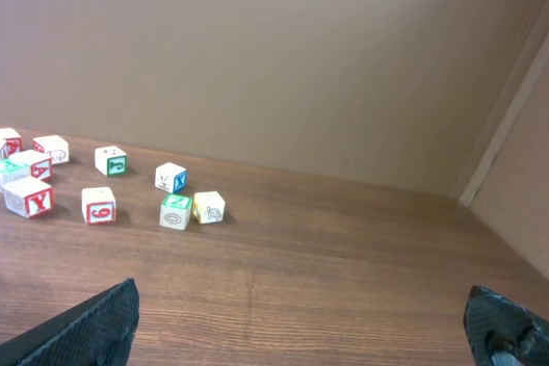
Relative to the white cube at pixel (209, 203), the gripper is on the right.
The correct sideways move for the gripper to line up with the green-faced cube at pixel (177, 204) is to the left.
